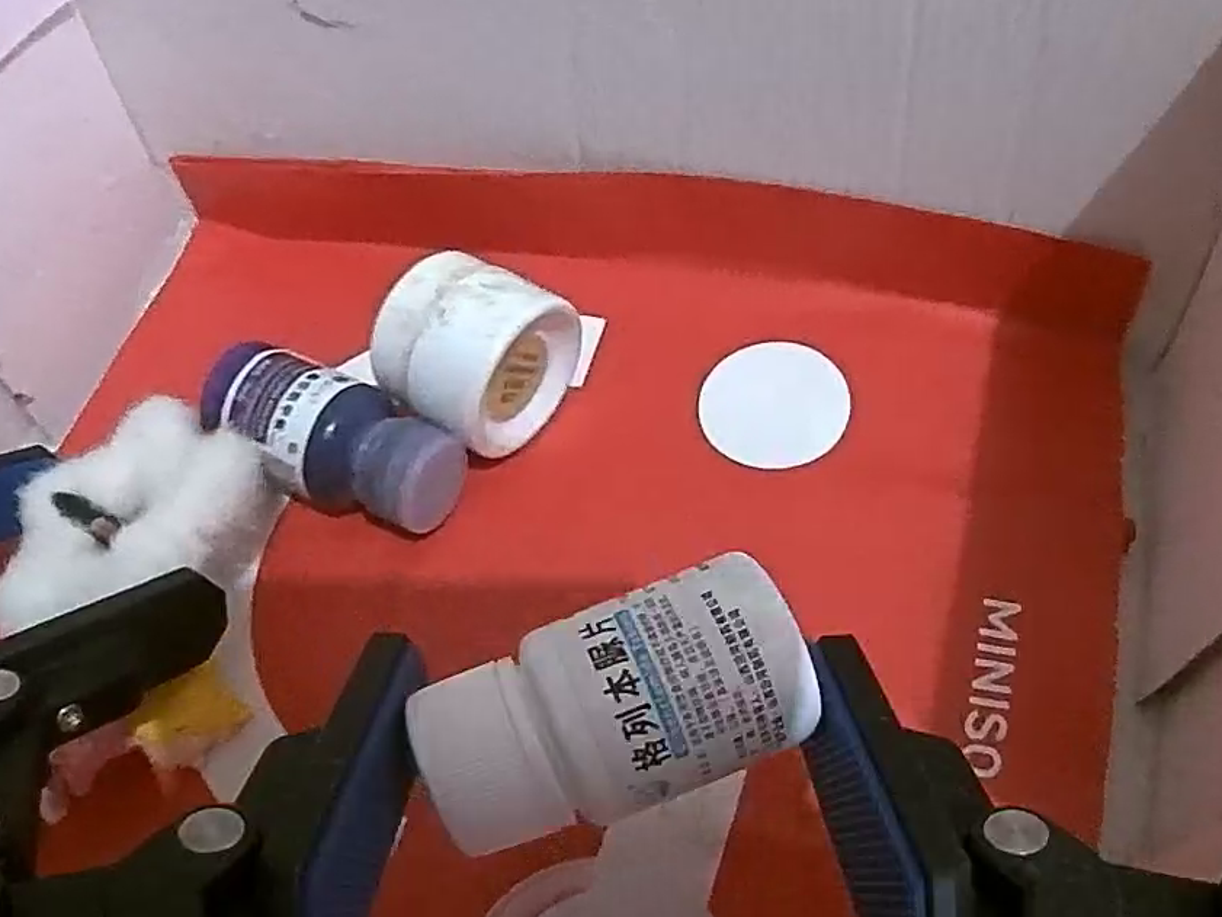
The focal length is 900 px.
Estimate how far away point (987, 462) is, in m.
0.165
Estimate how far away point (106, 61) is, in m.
0.196
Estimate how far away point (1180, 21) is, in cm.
11.7
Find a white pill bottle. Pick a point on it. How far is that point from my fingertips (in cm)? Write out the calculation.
Where the fingertips would meet: at (610, 677), depth ≈ 12.9 cm
White pill bottle: at (615, 708), depth ≈ 9.6 cm
Ahead = object depth − fingertip depth = 9.6 − 12.9 = -3.3 cm
Right of the fingertips ≈ 0.0 cm
Down from the fingertips ≈ -0.6 cm
Total distance = √(ahead² + right² + down²) = √((-3.3)² + 0.0² + (-0.6)²) = 3.4 cm
